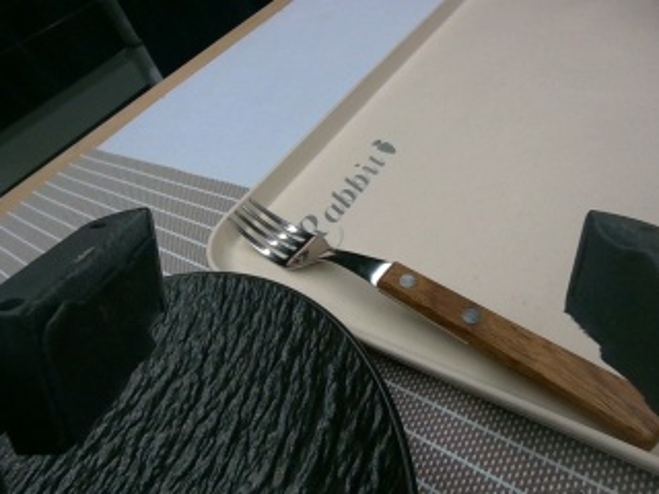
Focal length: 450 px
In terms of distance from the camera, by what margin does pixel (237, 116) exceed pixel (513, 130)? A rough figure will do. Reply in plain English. My estimate is 12 cm.
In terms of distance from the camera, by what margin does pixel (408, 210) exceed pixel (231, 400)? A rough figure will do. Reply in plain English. My estimate is 6 cm.
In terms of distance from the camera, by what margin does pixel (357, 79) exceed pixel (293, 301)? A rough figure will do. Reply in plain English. My estimate is 17 cm.
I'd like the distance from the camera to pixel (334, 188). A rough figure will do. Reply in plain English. The camera is 25 cm from pixel (334, 188).
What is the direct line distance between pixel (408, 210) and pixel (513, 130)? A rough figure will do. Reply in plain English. They're about 8 cm apart.
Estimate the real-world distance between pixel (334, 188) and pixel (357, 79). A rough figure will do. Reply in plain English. Straight line: 14 cm.
